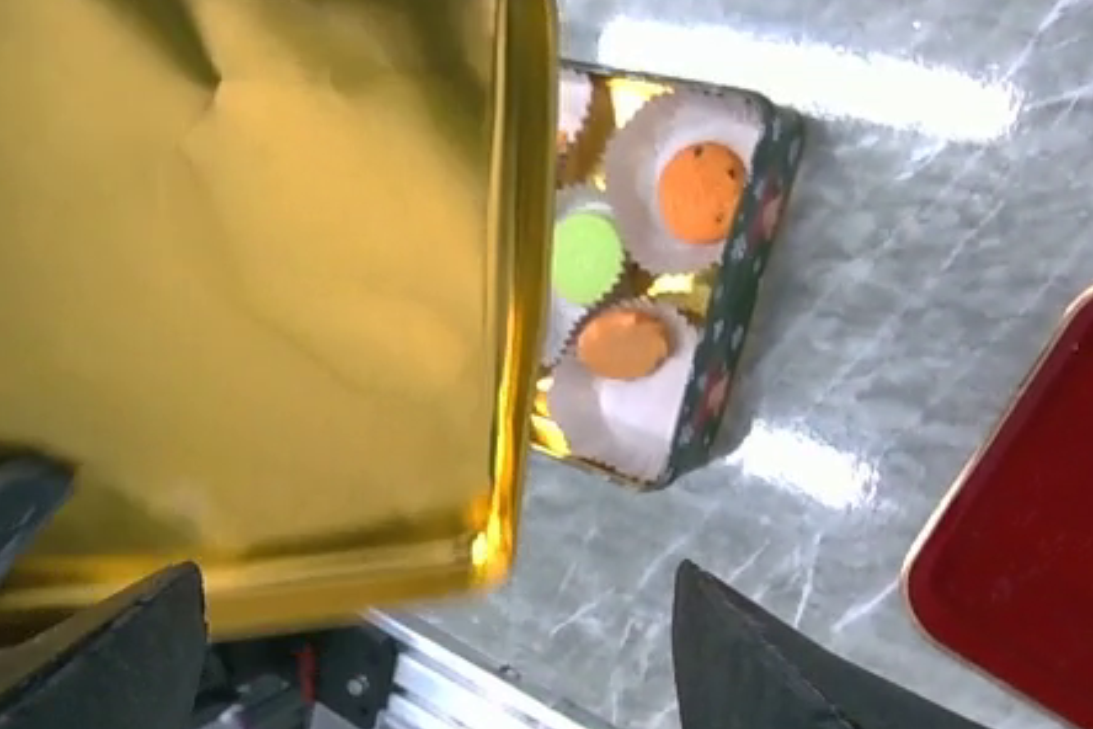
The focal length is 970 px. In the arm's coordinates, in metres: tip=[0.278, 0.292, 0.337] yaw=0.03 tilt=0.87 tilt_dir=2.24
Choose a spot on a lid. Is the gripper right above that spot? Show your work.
Lid: pixel (166, 210)
Going straight down, the gripper lands at: (905, 382)
Offset right in the image ≈ -0.071 m
Offset up in the image ≈ 0.059 m
Image right, in the arm's axes = (cos(yaw), sin(yaw)) = (cos(0.03), sin(0.03)) = (1.000, 0.030)
Image up, in the arm's axes = (-sin(yaw), cos(yaw)) = (-0.030, 1.000)
Move = offset right * image right + offset up * image up = -0.071 * (1.000, 0.030) + 0.059 * (-0.030, 1.000) = (-0.073, 0.057) m
New position = tip + move = (0.278, 0.292) + (-0.073, 0.057) = (0.205, 0.349) m
Distance to move = sqrt((-0.073)^2 + 0.057^2) = 0.093 m
Lined up (within 0.02 m)? 0.093 >= 0.02, so no
